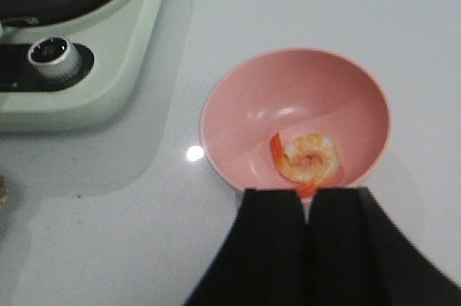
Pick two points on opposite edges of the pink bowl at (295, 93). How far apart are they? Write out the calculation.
Actual size ≈ 13.3 cm
Opposite edges: (201, 120), (388, 116)
Size in pixels = √((388 − 201)² + (120 − 116)²) = 187 px
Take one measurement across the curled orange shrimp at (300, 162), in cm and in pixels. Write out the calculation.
Actual size ≈ 4.7 cm
Opposite edges: (278, 170), (335, 150)
Size in pixels = √((335 − 278)² + (170 − 150)²) = 60 px
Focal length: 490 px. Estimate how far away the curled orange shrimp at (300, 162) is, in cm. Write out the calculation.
Depth = focal length × actual size ÷ size in pixels = 490 × 4.7 ÷ 60 = 38.4 cm
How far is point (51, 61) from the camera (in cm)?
36.6
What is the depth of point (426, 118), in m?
0.415
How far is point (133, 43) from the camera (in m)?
0.405
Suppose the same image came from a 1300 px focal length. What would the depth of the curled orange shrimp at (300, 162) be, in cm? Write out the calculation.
Depth = focal length × actual size ÷ size in pixels = 1300 × 4.7 ÷ 60 = 101.8 cm
